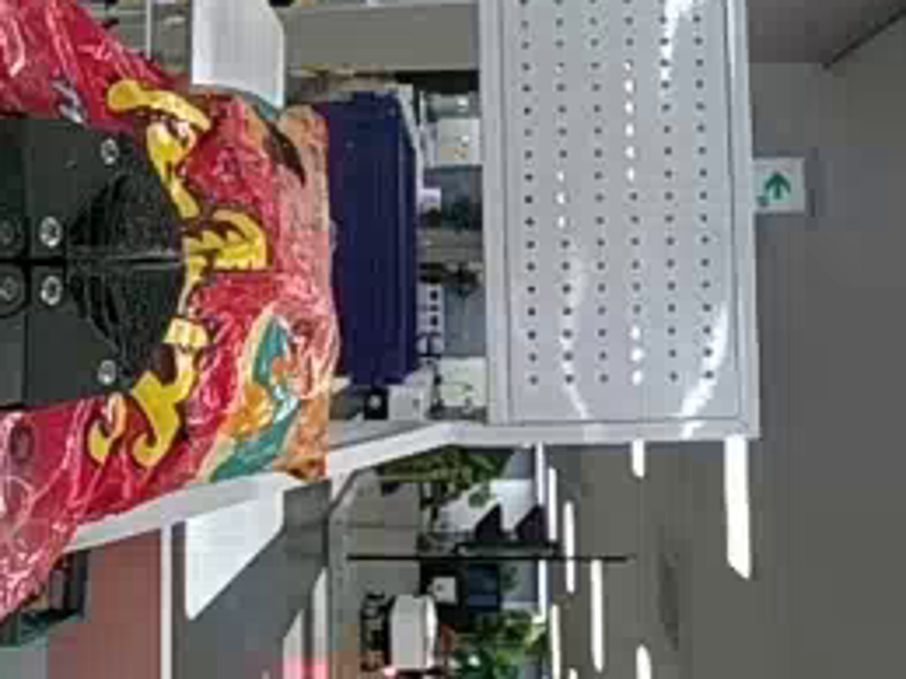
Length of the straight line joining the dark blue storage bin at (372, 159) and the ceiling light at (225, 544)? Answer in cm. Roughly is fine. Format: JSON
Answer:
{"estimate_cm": 73}
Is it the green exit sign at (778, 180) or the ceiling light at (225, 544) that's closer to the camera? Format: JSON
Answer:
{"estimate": "ceiling light"}
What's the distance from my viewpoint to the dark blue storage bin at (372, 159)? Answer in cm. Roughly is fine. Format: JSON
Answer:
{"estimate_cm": 140}
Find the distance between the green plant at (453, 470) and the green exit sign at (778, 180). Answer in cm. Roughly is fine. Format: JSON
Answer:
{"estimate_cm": 623}
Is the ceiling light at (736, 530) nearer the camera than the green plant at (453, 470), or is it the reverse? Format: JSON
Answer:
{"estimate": "ceiling light"}
